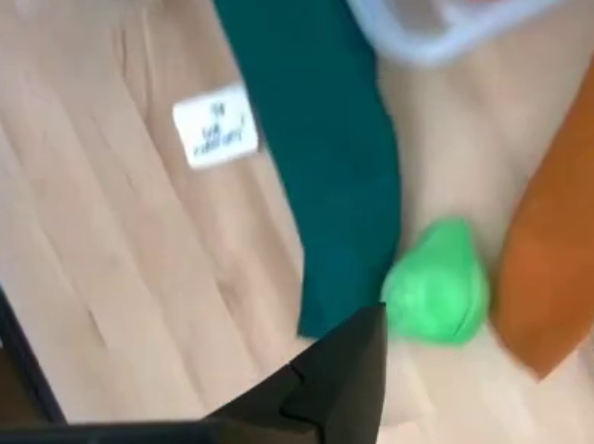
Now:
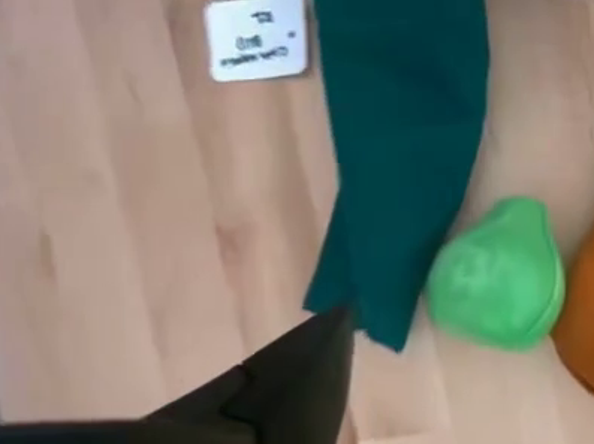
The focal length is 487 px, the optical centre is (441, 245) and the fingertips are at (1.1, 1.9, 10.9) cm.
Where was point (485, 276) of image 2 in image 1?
[417, 294]
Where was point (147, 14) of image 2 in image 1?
[129, 124]
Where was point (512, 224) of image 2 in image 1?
[437, 246]
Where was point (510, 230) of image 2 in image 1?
[435, 252]
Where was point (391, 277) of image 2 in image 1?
[354, 304]
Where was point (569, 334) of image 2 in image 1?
[501, 324]
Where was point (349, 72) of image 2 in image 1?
[288, 149]
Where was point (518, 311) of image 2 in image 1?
[451, 315]
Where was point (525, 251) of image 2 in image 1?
[448, 267]
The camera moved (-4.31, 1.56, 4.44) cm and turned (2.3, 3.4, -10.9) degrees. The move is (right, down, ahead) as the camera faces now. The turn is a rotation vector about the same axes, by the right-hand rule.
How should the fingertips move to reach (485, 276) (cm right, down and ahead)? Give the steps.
In image 1: (417, 294)
Lens distortion: small
Without the rotation = (417, 294) rotated by (-2.3, -3.4, 10.9) degrees = (377, 306)
Shift in x = 377 − 485 = -108 px
Pixels from centre = 377 − 441 = -64 px
Depth = (focal length × move right − pixels from centre × move ahead) / shift = (487 × (-4.31) − (-64) × 4.44) / (-108) = (-2098.97 − (-284.16)) / (-108) = -1814.81 / (-108) = 16.8 cm
Right of the camera = (x − centre x) × depth / focal length = (485 − 441) × 16.8 / 487 = 1.5 cm
Down from the camera = (y − centre y) × depth / focal length = (276 − 245) × 16.8 / 487 = 1.1 cm
From the fingertips = (right, down, depth) − fingertips = (1.5, 1.1, 16.8) − (1.1, 1.9, 10.9) = (0.4, -0.8, 5.9) cm
If I closed now, would that point be between the fingertips? no
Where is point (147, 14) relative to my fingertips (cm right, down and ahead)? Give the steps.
In image 1: (129, 124)
Lens distortion: small
Without the rotation = (129, 124) rotated by (-2.3, -3.4, 10.9) degrees = (119, 79)
Shift in y = 79 − 14 = 65 px
Pixels from centre = 79 − 245 = -166 px
Depth = (focal length × move down − pixels from centre × move ahead) / shift = (487 × 1.56 − (-166) × 4.44) / 65 = (759.72 − (-737.04)) / 65 = 1496.76 / 65 = 23.0 cm
Right of the camera ≈ -14.1 cm
Down from the camera ≈ -11.1 cm
From the fingertips = (right, down, depth) − fingertips = (-14.1, -11.1, 23.0) − (1.1, 1.9, 10.9) = (-15.2, -13.0, 12.1) cm
If I closed now, would that point be between the fingertips? no
